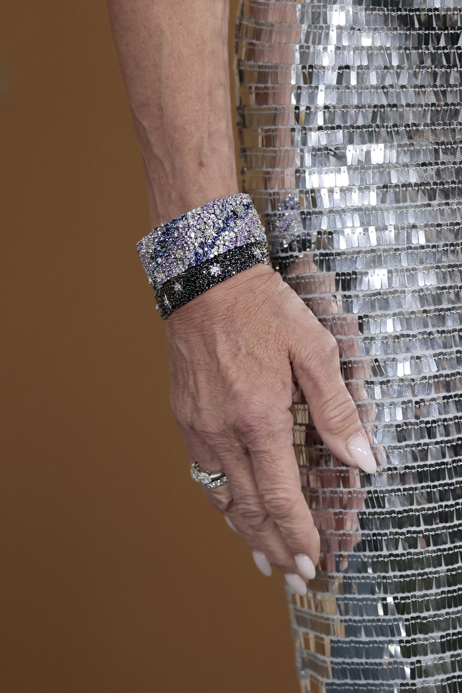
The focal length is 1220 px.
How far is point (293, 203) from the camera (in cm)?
63.1
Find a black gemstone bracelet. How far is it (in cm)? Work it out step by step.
Position in the image: (208, 276)
Edges: (157, 302), (267, 245)
Size in the image = √((267 - 157)² + (302 - 245)²) = 124 px
True size ≈ 6.2 cm
Distance from the camera = focal length × true size / size in the image = 1220 × 6.2 / 124 = 61.0 cm
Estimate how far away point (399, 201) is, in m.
0.631
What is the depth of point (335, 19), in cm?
62.2
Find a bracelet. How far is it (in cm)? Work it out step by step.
Position in the image: (201, 249)
Edges: (149, 281), (257, 216)
Size in the image = √((257 - 149)² + (281 - 216)²) = 126 px
True size ≈ 6.3 cm
Distance from the camera = focal length × true size / size in the image = 1220 × 6.3 / 126 = 61.0 cm
